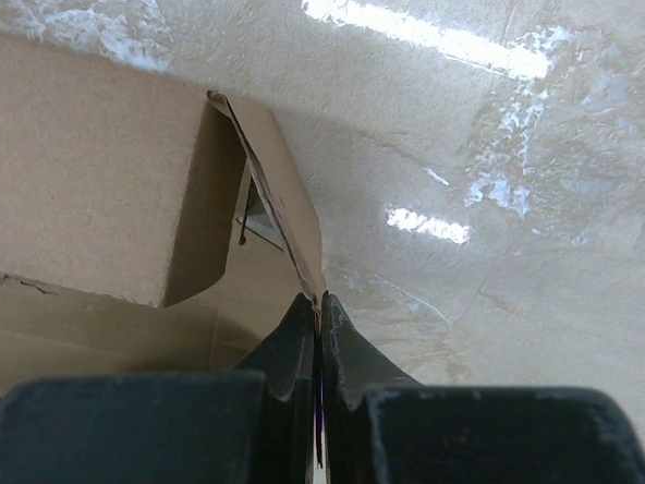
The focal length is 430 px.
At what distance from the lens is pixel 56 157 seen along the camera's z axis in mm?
88

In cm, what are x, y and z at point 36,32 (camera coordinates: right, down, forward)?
(-11.2, -8.2, 16.7)

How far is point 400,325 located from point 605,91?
13.4 centimetres

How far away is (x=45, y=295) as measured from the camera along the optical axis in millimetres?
208

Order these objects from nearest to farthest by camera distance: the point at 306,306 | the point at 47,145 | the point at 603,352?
the point at 47,145
the point at 306,306
the point at 603,352

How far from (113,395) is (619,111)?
0.206m

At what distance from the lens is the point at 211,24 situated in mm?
165

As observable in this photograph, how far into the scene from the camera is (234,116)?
3.97 inches

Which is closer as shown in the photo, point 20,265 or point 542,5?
point 20,265

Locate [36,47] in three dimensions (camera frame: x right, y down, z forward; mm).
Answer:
(-59, -40, 87)

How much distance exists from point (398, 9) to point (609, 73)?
0.087m

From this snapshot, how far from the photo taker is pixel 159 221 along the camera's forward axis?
0.091 meters

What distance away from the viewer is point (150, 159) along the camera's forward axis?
0.090 m

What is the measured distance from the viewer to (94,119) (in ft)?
0.291

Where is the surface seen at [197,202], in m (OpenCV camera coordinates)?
(-0.029, -0.009, 0.100)

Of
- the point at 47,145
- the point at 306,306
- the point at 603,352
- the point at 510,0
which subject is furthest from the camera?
the point at 603,352

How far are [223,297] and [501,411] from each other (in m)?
0.187

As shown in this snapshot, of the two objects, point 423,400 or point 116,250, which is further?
point 116,250

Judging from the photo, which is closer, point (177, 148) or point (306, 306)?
point (177, 148)

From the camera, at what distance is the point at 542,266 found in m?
0.201

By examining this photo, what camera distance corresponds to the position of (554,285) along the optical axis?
0.204 meters

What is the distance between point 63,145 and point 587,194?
0.196 m
